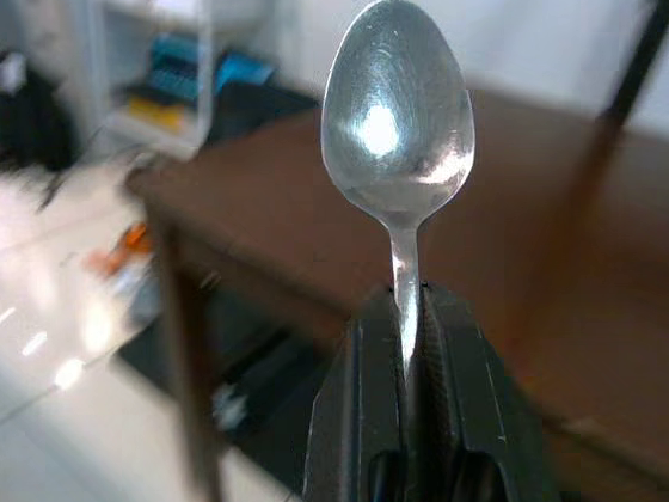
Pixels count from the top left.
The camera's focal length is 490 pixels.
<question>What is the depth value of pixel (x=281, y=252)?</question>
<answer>around 14.7 inches</answer>
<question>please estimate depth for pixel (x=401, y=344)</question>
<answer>around 3.5 inches</answer>
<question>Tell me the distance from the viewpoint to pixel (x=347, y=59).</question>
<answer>around 5.1 inches</answer>
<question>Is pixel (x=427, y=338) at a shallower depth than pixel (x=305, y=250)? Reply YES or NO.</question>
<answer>YES</answer>
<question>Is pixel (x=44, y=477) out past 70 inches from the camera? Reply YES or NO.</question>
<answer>NO</answer>
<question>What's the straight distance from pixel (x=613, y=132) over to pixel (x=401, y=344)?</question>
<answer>around 36.3 inches</answer>
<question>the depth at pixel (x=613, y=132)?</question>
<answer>around 33.0 inches</answer>
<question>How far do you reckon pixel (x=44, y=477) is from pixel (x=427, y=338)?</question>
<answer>around 41.5 inches</answer>
